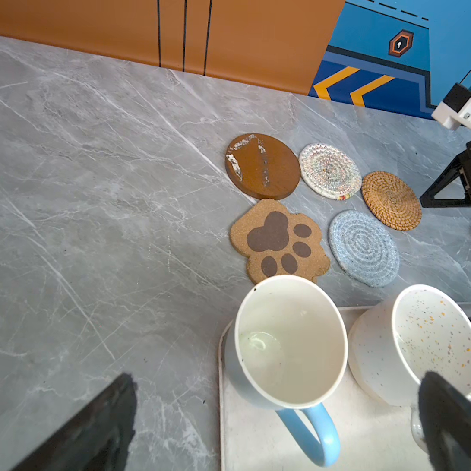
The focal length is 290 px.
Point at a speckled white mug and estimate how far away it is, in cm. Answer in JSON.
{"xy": [411, 336], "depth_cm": 32.2}
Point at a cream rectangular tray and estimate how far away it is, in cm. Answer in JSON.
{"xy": [382, 459], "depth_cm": 27.6}
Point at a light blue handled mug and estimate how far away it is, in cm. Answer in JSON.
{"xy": [285, 342], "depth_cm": 28.6}
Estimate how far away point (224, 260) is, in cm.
32.9
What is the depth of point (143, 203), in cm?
33.5
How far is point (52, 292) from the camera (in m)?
0.265
